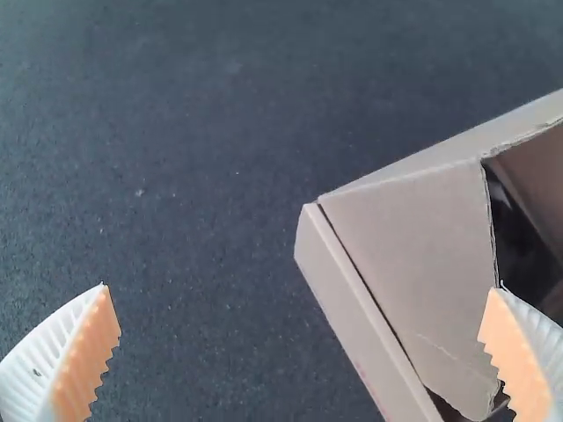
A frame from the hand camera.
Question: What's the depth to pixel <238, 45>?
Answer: 358 mm

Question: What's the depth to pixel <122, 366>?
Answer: 262 mm

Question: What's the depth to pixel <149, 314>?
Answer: 276 mm

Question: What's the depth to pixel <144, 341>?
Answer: 270 mm

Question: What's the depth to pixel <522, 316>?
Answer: 108 mm

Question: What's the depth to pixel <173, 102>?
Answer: 333 mm

